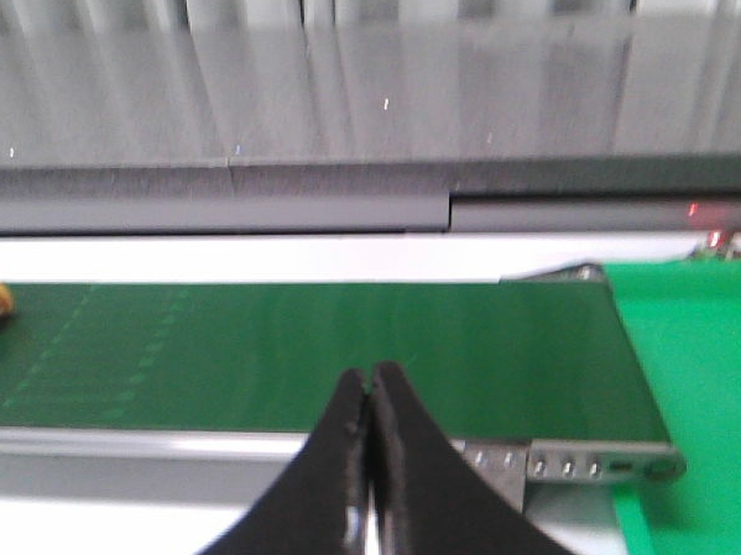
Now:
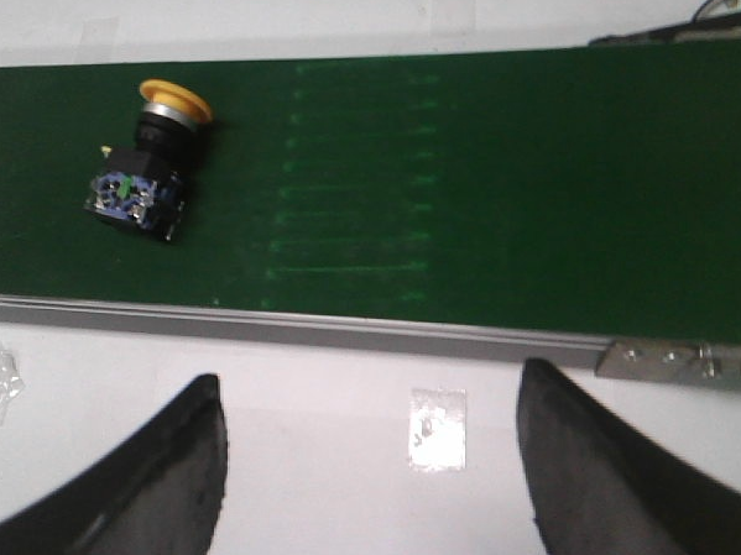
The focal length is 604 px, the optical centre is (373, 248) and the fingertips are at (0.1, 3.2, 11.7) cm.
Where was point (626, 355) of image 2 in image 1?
[477, 458]
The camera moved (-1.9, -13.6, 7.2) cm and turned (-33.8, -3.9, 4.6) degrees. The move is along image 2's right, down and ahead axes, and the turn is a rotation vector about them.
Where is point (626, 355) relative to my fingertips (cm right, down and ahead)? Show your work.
Match in image 1: (477, 458)
Lens distortion: small
Without the rotation = (477, 458) rotated by (33.8, 3.9, -4.6) degrees = (520, 80)
Parallax in y = 80 − 355 = -275 px
Pixels from centre = 80 − 248 = -168 px
Depth = (focal length × move down − pixels from centre × move ahead) / parallax = (604 × (-13.6) − (-168) × 7.2) / (-275) = (-8214.4 − (-1209.6)) / (-275) = -7004.8 / (-275) = 25.5 cm
Right of the camera = (x − centre x) × depth / focal length = (626 − 373) × 25.5 / 604 = 10.7 cm
Down from the camera = (y − centre y) × depth / focal length = (355 − 248) × 25.5 / 604 = 4.5 cm
From the fingertips = (right, down, depth) − fingertips = (10.7, 4.5, 25.5) − (0.1, 3.2, 11.7) = (10.6, 1.3, 13.8) cm
Between the fingers? no
